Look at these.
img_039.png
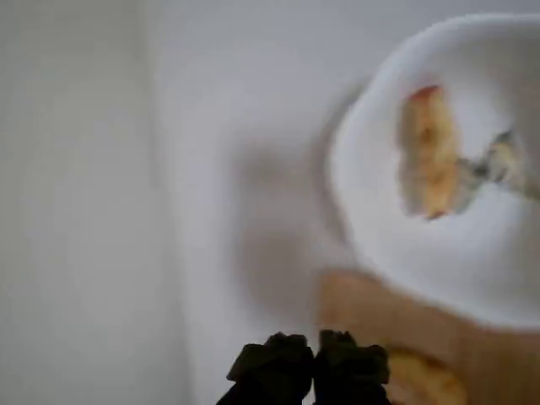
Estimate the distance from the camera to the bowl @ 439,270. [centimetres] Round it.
Roughly 17 cm.

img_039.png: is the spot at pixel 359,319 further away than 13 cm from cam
Yes.

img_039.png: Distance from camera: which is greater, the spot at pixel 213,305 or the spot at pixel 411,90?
The spot at pixel 213,305.

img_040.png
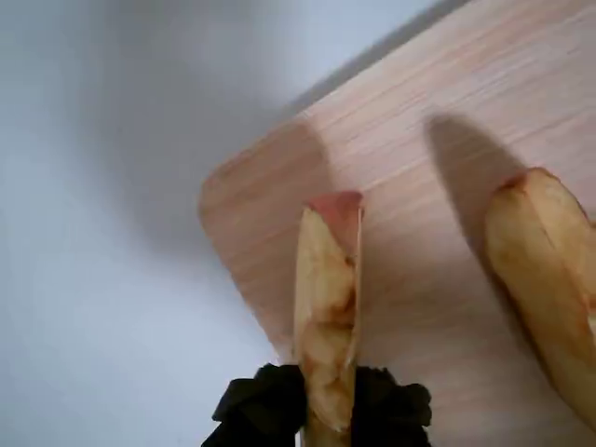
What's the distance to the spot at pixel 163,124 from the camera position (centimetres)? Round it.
Roughly 13 cm.

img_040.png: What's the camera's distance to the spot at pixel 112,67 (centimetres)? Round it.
Roughly 13 cm.

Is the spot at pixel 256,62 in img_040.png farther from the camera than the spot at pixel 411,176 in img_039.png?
No.

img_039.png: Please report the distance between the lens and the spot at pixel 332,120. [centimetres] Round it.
Roughly 20 cm.

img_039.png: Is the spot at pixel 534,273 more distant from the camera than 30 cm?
No.

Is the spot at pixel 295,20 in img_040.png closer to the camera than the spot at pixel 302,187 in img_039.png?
Yes.

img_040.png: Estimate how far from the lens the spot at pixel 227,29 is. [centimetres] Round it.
Roughly 11 cm.

